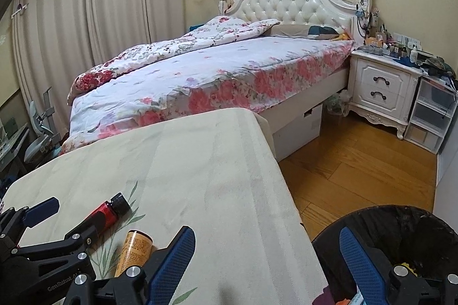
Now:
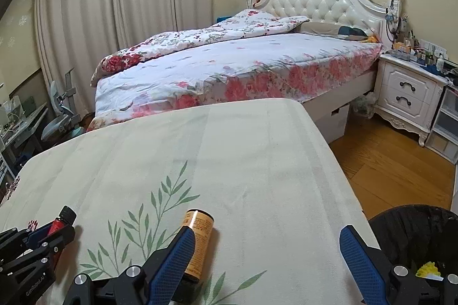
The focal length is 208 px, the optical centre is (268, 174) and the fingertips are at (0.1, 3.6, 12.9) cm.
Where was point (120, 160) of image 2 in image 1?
[85, 182]
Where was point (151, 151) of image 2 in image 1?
[111, 172]
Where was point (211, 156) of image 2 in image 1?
[159, 174]
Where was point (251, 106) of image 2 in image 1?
[202, 119]
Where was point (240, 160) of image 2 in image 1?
[184, 177]
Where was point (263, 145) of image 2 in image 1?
[207, 160]
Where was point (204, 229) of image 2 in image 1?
[141, 248]
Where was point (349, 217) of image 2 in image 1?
[284, 230]
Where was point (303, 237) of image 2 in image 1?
[234, 253]
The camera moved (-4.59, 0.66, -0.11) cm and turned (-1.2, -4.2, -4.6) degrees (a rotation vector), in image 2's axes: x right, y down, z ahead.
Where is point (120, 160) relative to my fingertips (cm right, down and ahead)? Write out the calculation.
In image 1: (85, 182)
Lens distortion: too large to triangulate
Depth by eye ≈ 23.2 cm
Right of the camera ≈ -20.3 cm
Down from the camera ≈ -1.9 cm
Offset = (right, down, depth) - fingertips = (-20.3, -1.9, 23.2) - (0.1, 3.6, 12.9) = (-20.4, -5.5, 10.3) cm
Between the fingers? no
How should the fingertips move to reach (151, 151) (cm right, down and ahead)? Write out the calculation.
In image 1: (111, 172)
Lens distortion: too large to triangulate
Depth by eye ≈ 24.0 cm
Right of the camera ≈ -15.3 cm
Down from the camera ≈ -2.9 cm
Offset = (right, down, depth) - fingertips = (-15.3, -2.9, 24.0) - (0.1, 3.6, 12.9) = (-15.4, -6.5, 11.1) cm
Between the fingers? no
